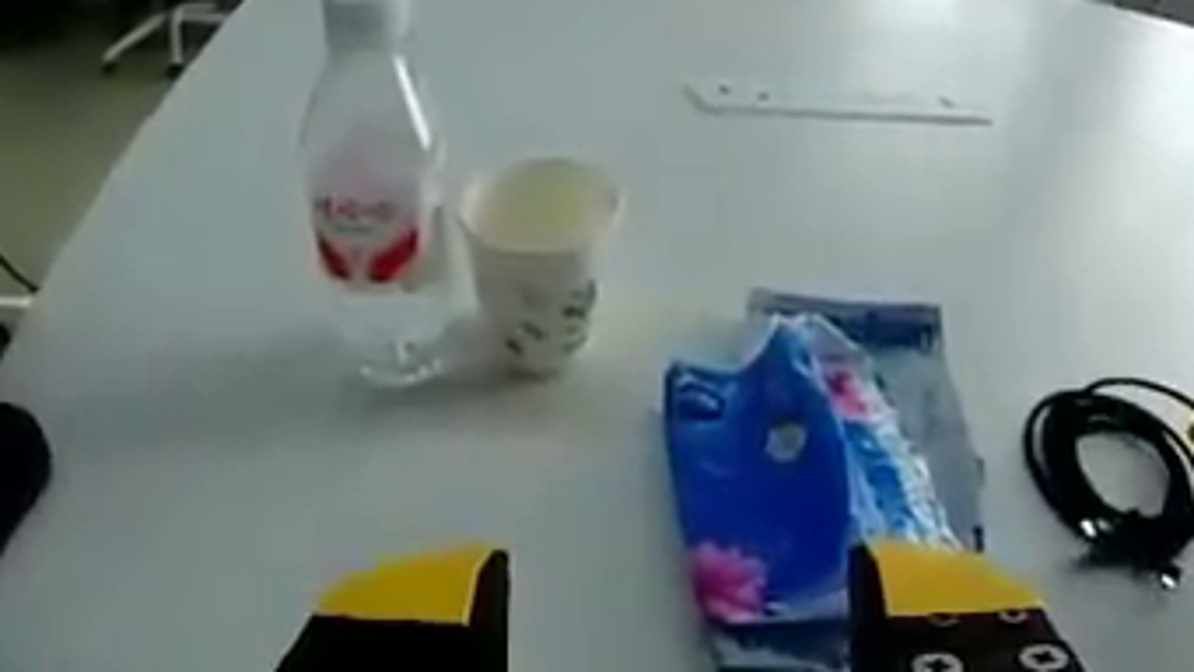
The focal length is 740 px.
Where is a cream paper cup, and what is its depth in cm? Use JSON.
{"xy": [533, 260], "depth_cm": 28.0}
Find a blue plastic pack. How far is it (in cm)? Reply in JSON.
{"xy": [789, 481], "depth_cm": 27.0}
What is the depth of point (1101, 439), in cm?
33.3
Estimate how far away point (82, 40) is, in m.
2.275
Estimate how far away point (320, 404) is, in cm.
29.1
